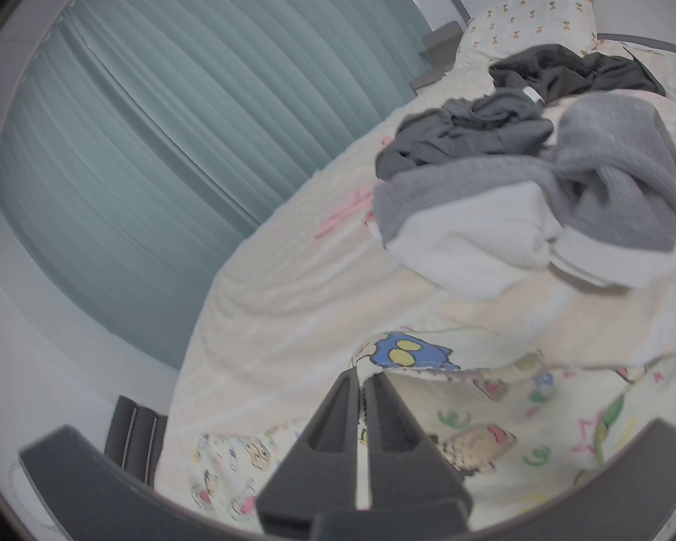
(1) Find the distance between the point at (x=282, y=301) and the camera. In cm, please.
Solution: 38.4 centimeters.
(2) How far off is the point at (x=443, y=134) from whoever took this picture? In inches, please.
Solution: 9.9 inches.
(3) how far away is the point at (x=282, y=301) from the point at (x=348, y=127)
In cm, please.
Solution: 112.0 centimeters.
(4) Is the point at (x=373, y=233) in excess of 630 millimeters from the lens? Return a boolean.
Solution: False
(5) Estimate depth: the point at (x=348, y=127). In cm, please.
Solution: 106.8 centimeters.
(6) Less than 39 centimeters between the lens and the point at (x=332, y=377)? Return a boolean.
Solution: True
